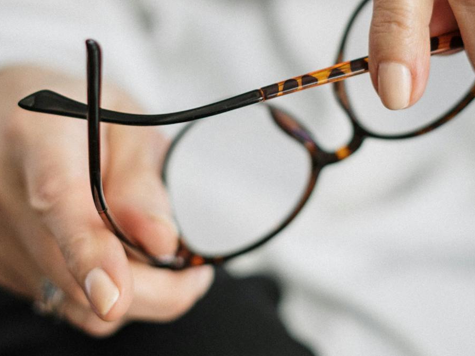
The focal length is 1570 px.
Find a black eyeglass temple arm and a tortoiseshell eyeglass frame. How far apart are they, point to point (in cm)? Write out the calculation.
Black eyeglass temple arm: at (222, 104), depth ≈ 40.4 cm
Tortoiseshell eyeglass frame: at (226, 106), depth ≈ 40.6 cm
Gap in the image plane ≈ 0.1 cm
Depth gap = 40.6 - 40.4 = 0.2 cm
Total distance = √(gap in the image plane² + depth gap²) = √(0.1² + 0.2²) = 0.2 cm
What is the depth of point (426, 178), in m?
0.608
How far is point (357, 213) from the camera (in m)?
0.608
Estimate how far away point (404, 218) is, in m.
0.600
